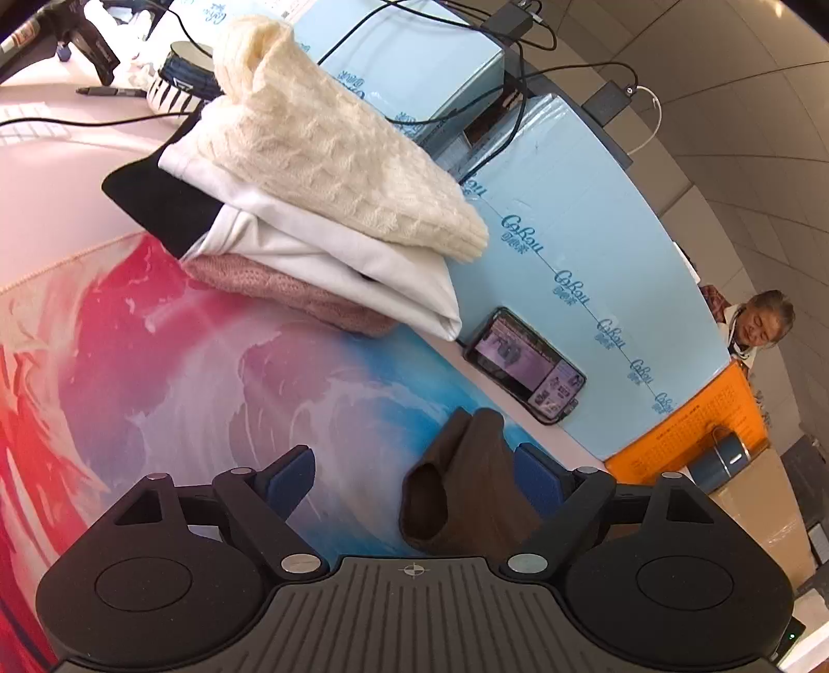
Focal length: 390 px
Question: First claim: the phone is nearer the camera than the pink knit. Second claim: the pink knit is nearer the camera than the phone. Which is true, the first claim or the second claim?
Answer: the second claim

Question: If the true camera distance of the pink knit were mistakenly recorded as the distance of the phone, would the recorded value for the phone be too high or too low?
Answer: too low

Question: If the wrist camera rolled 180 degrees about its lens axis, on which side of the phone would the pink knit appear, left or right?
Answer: right

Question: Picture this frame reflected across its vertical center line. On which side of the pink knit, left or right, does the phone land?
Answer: left

